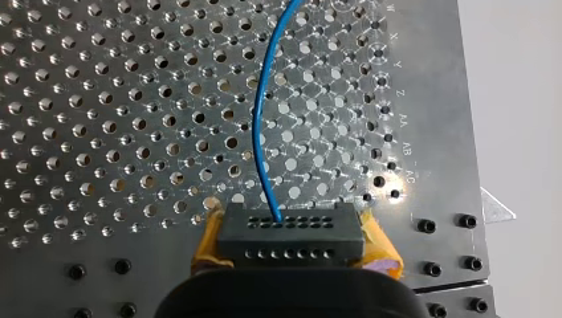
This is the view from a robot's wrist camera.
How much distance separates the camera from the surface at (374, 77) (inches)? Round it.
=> 11 inches
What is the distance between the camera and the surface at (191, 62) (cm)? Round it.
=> 28 centimetres
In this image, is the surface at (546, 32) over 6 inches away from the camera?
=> yes
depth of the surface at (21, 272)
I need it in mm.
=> 269 millimetres
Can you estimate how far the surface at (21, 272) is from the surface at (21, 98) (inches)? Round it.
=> 5 inches
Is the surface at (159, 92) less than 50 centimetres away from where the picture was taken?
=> yes
